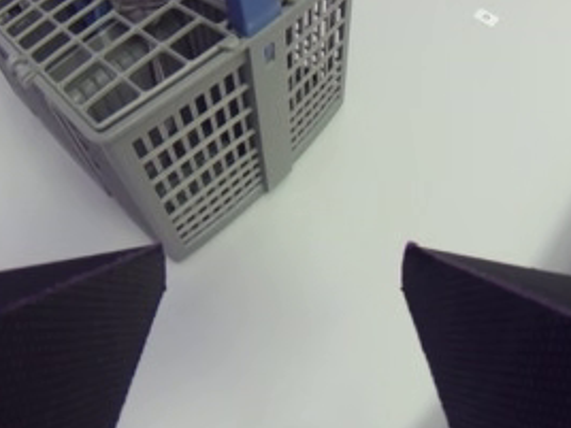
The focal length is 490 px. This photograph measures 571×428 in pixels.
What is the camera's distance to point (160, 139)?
6.75 inches

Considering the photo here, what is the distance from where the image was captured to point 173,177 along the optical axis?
19.6 cm

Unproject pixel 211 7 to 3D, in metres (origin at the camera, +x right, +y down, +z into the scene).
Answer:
(-0.029, -0.079, 0.174)

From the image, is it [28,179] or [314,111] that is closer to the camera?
[314,111]

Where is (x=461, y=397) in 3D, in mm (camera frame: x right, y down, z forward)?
(34, 37, 86)

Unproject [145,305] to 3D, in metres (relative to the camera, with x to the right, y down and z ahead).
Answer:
(-0.029, 0.020, 0.099)

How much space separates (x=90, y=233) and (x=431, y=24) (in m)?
0.278

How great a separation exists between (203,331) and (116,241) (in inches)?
2.86

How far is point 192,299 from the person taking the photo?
0.802ft

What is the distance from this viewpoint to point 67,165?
287mm

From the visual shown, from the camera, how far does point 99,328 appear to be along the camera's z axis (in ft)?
0.254

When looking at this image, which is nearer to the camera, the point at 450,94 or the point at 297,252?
the point at 297,252

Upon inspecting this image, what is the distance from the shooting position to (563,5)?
34.0cm

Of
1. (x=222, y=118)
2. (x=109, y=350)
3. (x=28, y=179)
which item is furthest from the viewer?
(x=28, y=179)

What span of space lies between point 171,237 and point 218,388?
7.7cm

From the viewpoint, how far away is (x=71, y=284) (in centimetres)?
6.8

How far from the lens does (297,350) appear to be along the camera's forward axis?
23.0cm

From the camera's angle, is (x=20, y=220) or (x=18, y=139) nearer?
(x=20, y=220)

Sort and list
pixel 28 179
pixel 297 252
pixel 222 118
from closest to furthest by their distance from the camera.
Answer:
pixel 222 118 < pixel 297 252 < pixel 28 179

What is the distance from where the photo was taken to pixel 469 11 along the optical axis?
1.108ft

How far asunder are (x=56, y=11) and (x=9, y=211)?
0.149m

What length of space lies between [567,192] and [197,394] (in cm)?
23.6

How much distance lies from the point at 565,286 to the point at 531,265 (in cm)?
19.8
